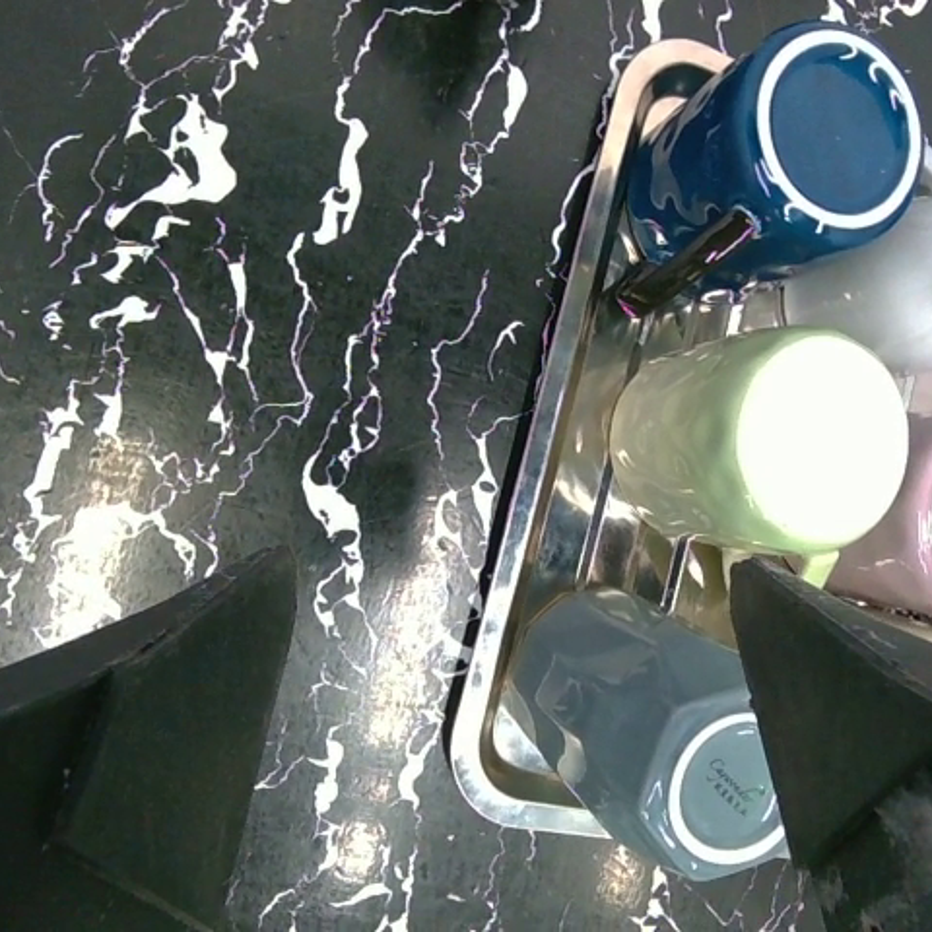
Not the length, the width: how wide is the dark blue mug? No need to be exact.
Close to 3 inches.

